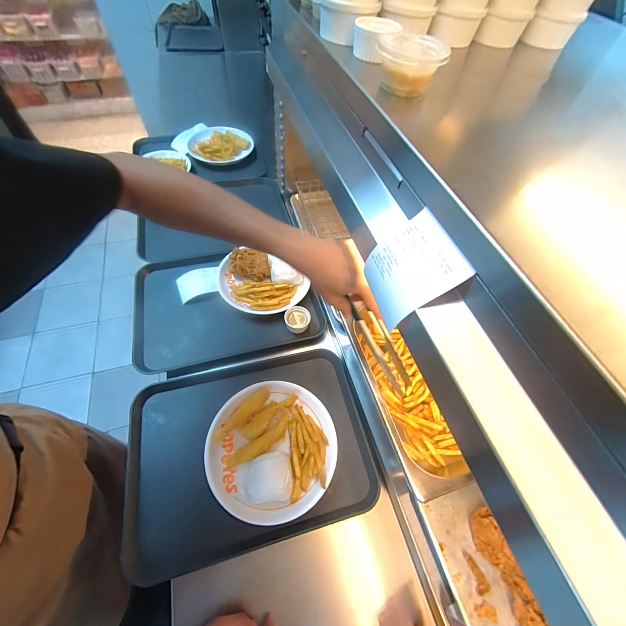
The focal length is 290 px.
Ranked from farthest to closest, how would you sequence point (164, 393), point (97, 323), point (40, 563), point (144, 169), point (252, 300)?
point (97, 323)
point (252, 300)
point (164, 393)
point (40, 563)
point (144, 169)

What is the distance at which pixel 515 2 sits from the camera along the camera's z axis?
1.339ft

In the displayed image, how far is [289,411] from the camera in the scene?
545 mm

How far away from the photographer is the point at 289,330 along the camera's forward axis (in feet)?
2.12

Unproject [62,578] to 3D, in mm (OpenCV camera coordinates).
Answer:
(-361, 382, 418)

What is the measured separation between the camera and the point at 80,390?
1.30m

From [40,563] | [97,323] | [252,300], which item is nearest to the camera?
[40,563]

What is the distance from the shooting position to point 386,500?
0.63 meters

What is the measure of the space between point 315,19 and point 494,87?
0.32m

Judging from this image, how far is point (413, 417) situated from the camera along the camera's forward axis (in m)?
0.53

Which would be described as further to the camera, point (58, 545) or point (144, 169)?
point (58, 545)

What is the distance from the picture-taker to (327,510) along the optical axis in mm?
484

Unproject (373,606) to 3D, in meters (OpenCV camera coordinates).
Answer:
(0.100, 0.489, 0.484)

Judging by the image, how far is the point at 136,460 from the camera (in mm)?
507

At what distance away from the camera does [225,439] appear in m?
0.52

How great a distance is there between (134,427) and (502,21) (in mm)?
883

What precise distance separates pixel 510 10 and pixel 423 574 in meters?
0.82

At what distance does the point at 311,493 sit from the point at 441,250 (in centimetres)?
43.5

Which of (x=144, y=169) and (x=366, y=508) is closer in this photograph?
(x=144, y=169)

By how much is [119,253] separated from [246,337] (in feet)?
5.08

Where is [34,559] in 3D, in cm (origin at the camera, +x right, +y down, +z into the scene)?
(-35.6, 31.5, 37.2)

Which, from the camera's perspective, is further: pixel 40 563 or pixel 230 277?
pixel 230 277

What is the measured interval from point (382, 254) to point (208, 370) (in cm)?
44.6
